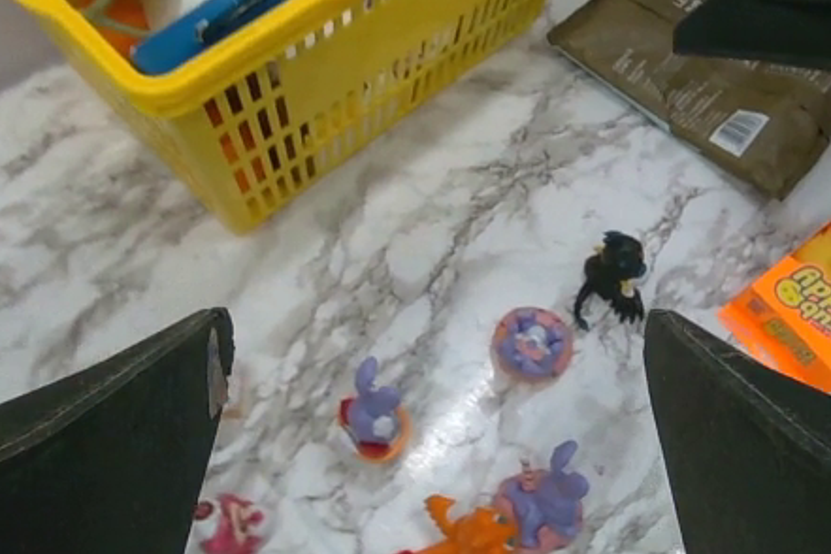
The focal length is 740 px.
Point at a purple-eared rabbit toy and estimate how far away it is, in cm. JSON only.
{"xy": [543, 500], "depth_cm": 49.8}
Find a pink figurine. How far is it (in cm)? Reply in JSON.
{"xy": [228, 522], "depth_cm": 46.4}
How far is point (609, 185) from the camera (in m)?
0.675
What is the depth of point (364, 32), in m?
0.510
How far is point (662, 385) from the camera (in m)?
0.137
